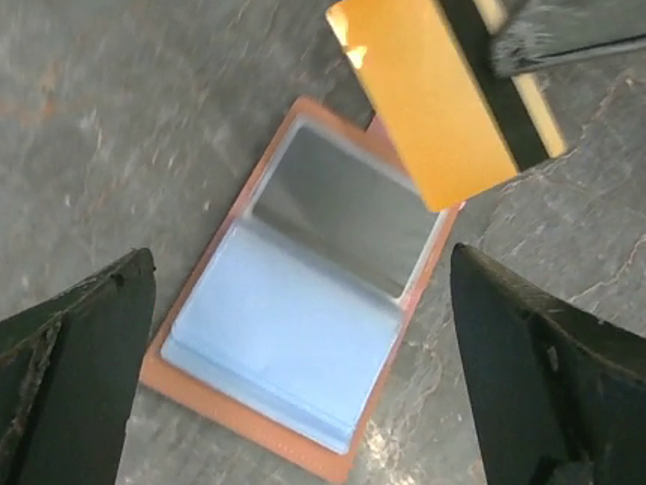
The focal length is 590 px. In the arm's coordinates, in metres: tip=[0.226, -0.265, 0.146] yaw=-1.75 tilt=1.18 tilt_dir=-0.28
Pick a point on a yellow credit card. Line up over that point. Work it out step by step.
Yellow credit card: at (469, 128)
Going straight down, the gripper lands at: (234, 314)
Error right in the picture ~ 0.070 m
Error up in the picture ~ 0.058 m
Picture right, in the arm's axes = (cos(yaw), sin(yaw)) = (cos(-1.75), sin(-1.75)) = (-0.178, -0.984)
Picture up, in the arm's axes = (-sin(yaw), cos(yaw)) = (0.984, -0.178)
Move = error right * picture right + error up * picture up = 0.070 * (-0.178, -0.984) + 0.058 * (0.984, -0.178) = (0.045, -0.079) m
New position = tip + move = (0.226, -0.265) + (0.045, -0.079) = (0.271, -0.344) m
Length of the move = sqrt(0.045**2 + (-0.079)**2) = 0.091 m
Lined up before the move (within 0.02 m)? 0.091 >= 0.02, so no
